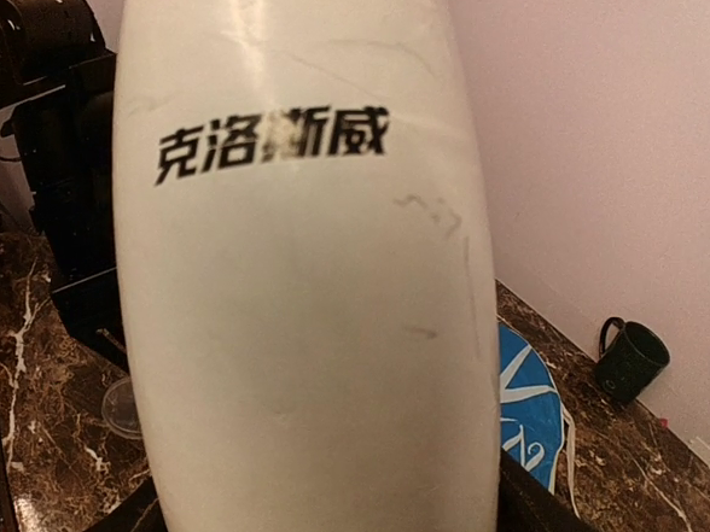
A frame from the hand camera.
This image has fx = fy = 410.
What depth would a depth sensor at the camera report for the spot at pixel (682, 136)? Give it in millimeters. No need to be exact. Format: JSON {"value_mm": 431}
Find the distance between the spot at pixel (493, 208) and the spot at pixel (237, 127). Give it in millimeters. No need to be exact. Format: JSON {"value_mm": 699}
Can you tell if the spot at pixel (67, 40) is closer to the camera than the spot at pixel (87, 293)? Format: JSON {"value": true}
i need the depth for the spot at pixel (493, 208)
Give it in millimeters. No need to be exact. Format: JSON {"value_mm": 693}
